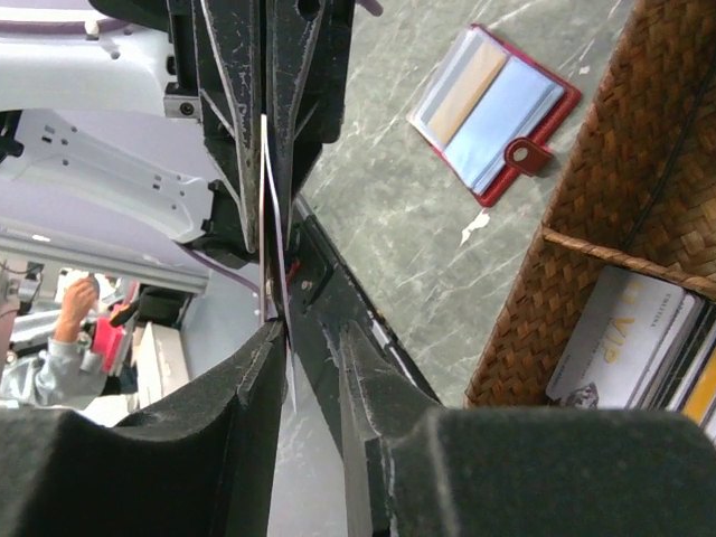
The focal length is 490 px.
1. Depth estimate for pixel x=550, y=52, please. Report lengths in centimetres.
~37.3 centimetres
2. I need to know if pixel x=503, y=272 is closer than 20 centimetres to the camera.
no
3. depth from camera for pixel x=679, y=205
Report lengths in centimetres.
~27.5 centimetres
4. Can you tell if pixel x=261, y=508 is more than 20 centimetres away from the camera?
no
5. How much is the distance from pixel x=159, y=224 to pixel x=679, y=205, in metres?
~0.446 metres
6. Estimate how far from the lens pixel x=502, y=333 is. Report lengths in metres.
~0.259 metres
